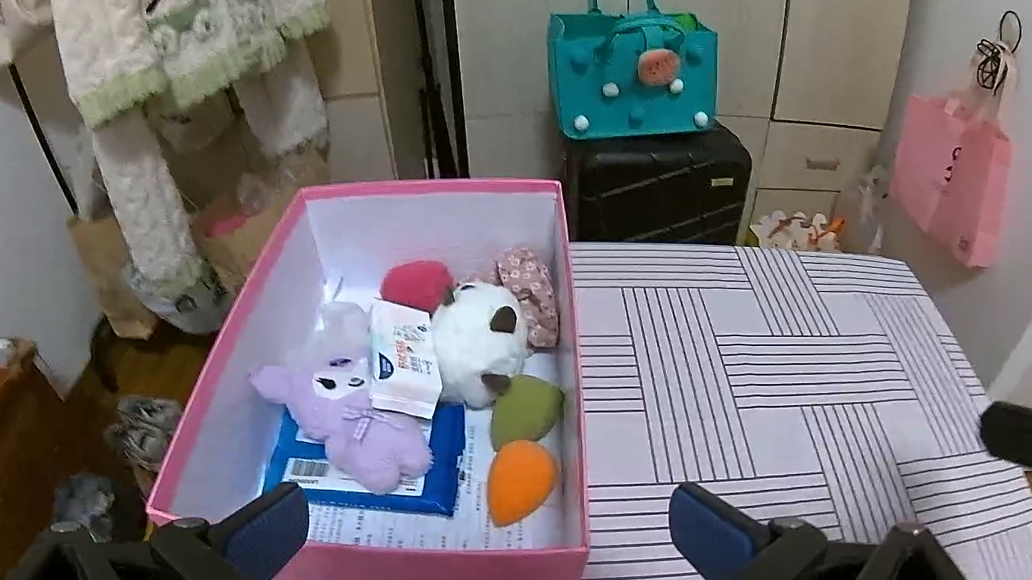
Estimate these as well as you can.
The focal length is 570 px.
Prompt: What's the range from the camera to the orange sponge seen at column 524, row 468? (in meters)
Response: 0.327 metres

Prompt: how long the orange sponge seen at column 524, row 468 is? (in meters)
Response: 0.054 metres

Prompt: Grasp planning: width of the orange sponge seen at column 524, row 468? (in meters)
Response: 0.038 metres

